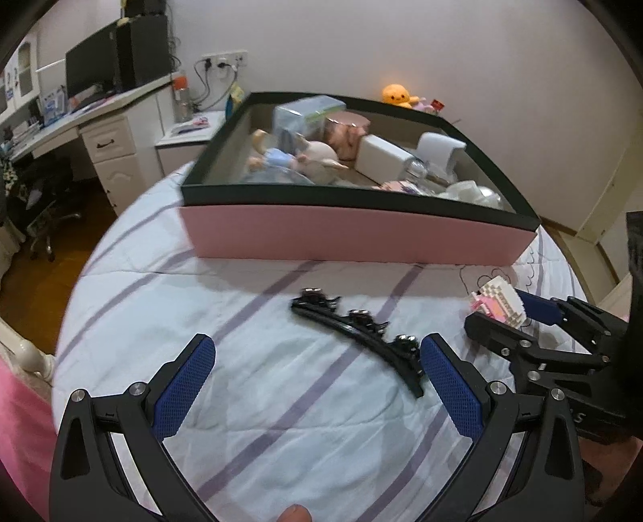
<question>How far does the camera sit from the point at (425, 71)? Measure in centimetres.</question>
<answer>Around 90.7 cm.</answer>
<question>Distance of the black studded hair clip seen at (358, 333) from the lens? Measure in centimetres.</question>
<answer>13.2 cm from the camera.</answer>
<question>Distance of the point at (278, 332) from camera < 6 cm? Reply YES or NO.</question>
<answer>NO</answer>
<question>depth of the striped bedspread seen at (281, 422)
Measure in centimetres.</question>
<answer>Maybe 10.2 cm.</answer>
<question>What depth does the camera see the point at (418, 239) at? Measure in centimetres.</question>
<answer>15.6 cm or so.</answer>
